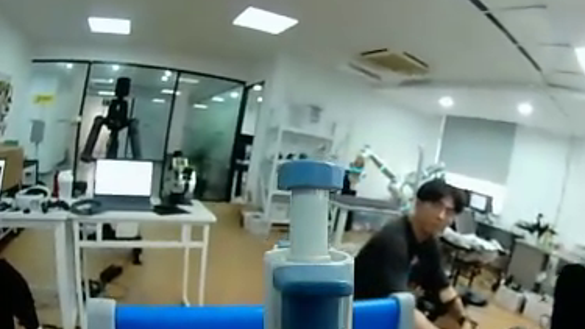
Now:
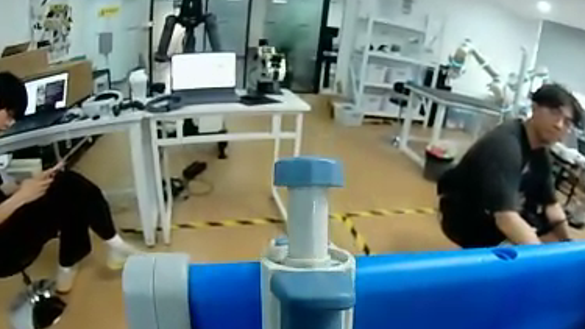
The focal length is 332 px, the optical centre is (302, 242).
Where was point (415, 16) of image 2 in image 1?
[323, 124]
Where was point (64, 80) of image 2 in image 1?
[1, 166]
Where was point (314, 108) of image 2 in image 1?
[222, 218]
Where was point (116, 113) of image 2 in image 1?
[44, 209]
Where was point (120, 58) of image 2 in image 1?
[49, 150]
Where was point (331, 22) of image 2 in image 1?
[245, 130]
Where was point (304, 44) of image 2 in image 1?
[219, 152]
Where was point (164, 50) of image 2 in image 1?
[90, 151]
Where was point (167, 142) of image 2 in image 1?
[87, 244]
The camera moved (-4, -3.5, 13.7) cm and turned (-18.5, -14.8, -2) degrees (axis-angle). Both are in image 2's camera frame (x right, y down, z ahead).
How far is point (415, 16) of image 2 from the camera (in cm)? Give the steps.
Match in image 1: (323, 124)
Lens distortion: too large to triangulate
Estimated depth ≈ 364.0 cm
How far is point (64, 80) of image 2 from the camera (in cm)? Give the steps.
Match in image 1: (1, 166)
Lens distortion: too large to triangulate
Estimated depth ≈ 126.3 cm
